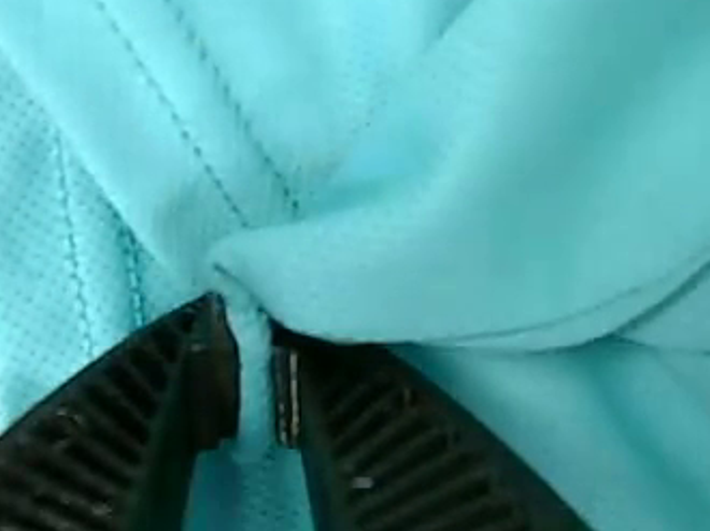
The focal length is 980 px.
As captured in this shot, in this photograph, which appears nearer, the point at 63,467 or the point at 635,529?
the point at 63,467

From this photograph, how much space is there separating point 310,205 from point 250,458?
0.034 meters

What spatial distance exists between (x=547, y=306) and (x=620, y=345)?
14mm

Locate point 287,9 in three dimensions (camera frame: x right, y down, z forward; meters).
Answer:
(-0.008, -0.031, 0.118)

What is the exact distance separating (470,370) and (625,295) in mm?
21

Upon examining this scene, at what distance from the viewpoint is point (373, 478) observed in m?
0.100

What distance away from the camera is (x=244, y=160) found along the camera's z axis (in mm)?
121

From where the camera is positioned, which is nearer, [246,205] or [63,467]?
[63,467]

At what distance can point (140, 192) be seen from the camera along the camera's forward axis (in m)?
0.119

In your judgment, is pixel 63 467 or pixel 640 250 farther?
pixel 640 250

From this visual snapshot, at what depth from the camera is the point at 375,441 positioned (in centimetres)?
10.4

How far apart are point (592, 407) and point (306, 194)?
45 millimetres

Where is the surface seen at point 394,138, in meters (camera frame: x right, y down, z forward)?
(0.005, -0.015, 0.118)

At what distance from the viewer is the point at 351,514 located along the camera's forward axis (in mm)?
95

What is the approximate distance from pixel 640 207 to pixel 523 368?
0.081 ft

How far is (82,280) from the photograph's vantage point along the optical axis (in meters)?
0.121

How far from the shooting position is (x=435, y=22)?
4.62 inches

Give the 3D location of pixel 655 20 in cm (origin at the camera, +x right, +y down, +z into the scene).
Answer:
(3.5, -2.9, 11.5)

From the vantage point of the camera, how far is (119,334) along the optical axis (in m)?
0.123

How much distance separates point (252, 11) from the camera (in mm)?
118
